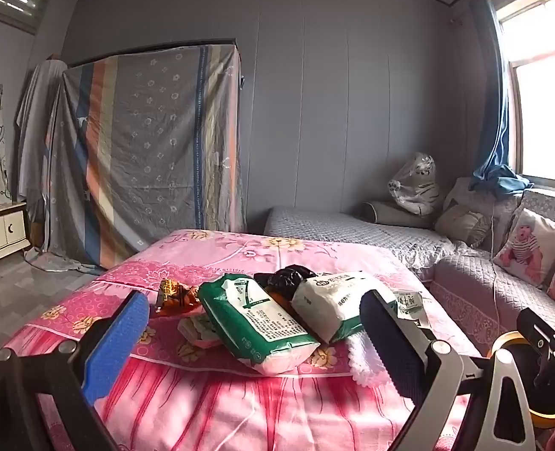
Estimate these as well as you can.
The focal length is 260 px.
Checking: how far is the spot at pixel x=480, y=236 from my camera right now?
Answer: 1.36 metres
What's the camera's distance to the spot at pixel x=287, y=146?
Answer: 2.05 metres
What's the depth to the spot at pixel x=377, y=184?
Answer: 2.14 metres
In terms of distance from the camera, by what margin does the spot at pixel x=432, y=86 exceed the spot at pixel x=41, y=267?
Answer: 0.56 metres
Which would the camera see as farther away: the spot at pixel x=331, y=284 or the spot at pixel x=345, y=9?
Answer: The spot at pixel x=345, y=9
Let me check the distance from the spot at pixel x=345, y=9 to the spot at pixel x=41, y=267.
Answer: 3.44 metres
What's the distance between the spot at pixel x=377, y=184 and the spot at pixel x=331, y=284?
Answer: 2.01 metres
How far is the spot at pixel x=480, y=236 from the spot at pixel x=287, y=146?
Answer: 1.62 metres
